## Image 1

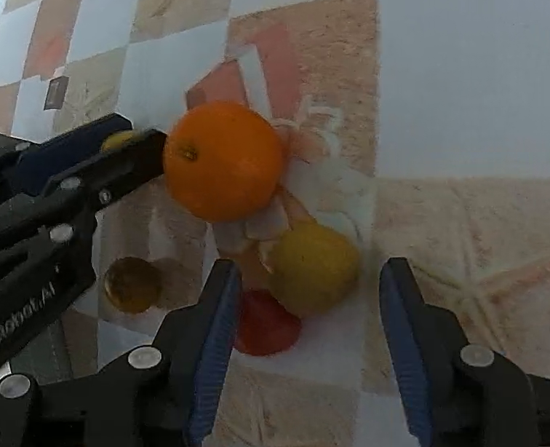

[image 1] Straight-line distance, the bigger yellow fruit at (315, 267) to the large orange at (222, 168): 4.1 cm.
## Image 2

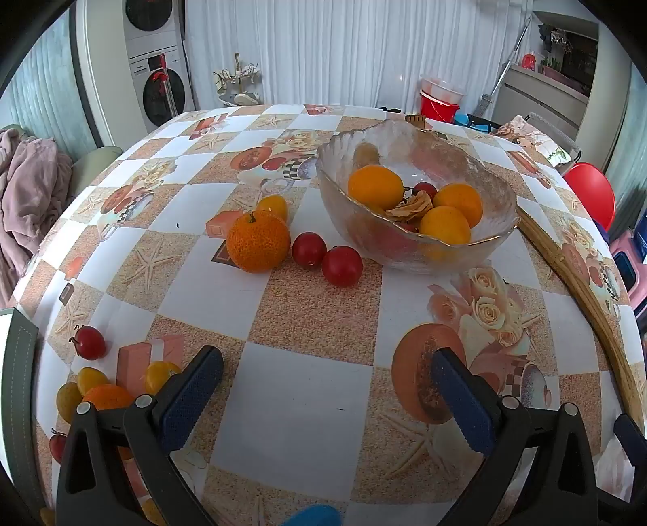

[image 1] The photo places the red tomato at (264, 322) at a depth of 13.5 cm.
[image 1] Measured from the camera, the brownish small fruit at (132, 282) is 16.4 cm away.
